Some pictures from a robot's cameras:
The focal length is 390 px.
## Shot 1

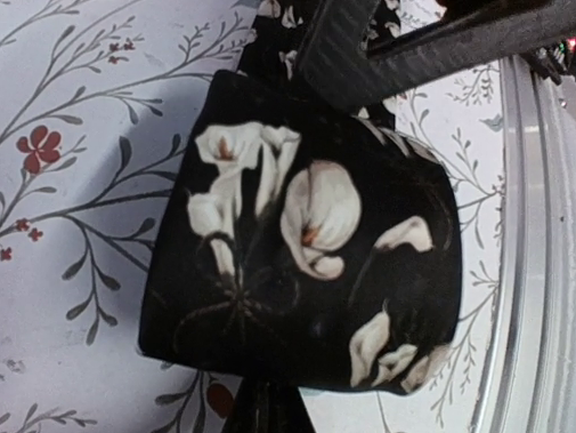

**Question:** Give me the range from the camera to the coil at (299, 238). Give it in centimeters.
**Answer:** 6.5 centimetres

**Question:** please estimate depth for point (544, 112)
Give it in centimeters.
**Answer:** 24.9 centimetres

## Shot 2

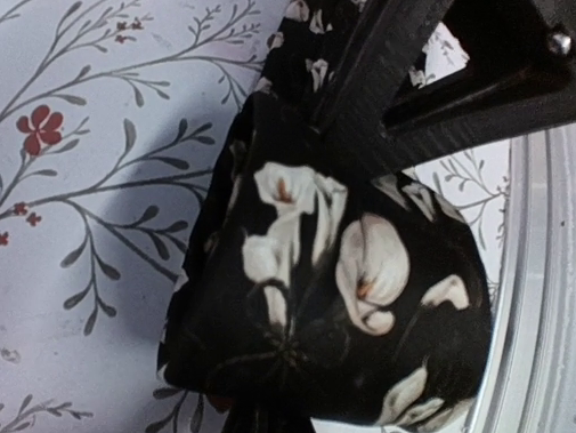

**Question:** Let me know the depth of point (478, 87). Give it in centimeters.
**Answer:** 9.2 centimetres

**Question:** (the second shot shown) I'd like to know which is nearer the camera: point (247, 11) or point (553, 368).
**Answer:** point (247, 11)

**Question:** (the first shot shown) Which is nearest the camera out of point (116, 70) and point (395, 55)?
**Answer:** point (395, 55)

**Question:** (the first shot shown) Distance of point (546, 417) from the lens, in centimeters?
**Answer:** 14.9 centimetres

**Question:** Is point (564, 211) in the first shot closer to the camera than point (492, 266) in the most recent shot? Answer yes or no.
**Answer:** no

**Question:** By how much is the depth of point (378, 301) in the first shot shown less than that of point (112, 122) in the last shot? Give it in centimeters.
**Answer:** 4.0 centimetres

